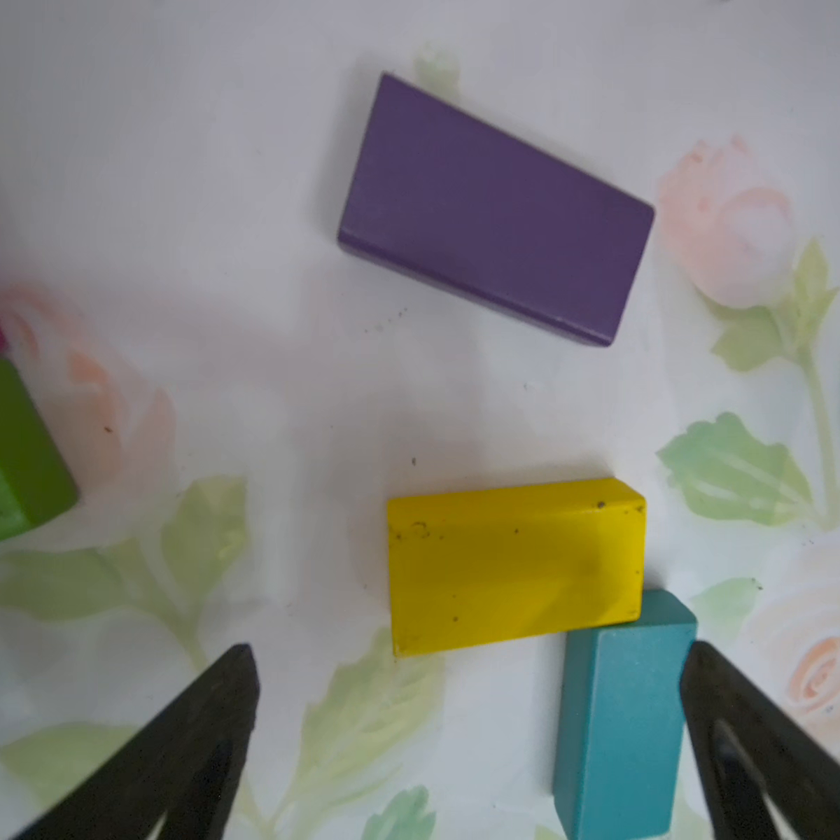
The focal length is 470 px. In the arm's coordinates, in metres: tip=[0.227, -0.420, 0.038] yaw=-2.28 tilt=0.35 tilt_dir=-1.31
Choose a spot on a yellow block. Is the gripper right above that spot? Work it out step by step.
Yellow block: at (517, 567)
Going straight down, the gripper lands at: (464, 629)
Gap right in the image ≈ 0.012 m
Gap up in the image ≈ 0.013 m
Image right, in the arm's axes = (cos(yaw), sin(yaw)) = (cos(-2.28), sin(-2.28)) = (-0.651, -0.759)
Image up, in the arm's axes = (-sin(yaw), cos(yaw)) = (0.759, -0.651)
Move = gap right × image right + gap up × image up = 0.012 × (-0.651, -0.759) + 0.013 × (0.759, -0.651) = (0.002, -0.018) m
Goal = tip + move = (0.227, -0.420) + (0.002, -0.018) = (0.229, -0.438) m
Length of the move = √(0.002² + (-0.018)²) = 0.018 m
Lined up (within 0.02 m)? 0.018 < 0.02, so yes
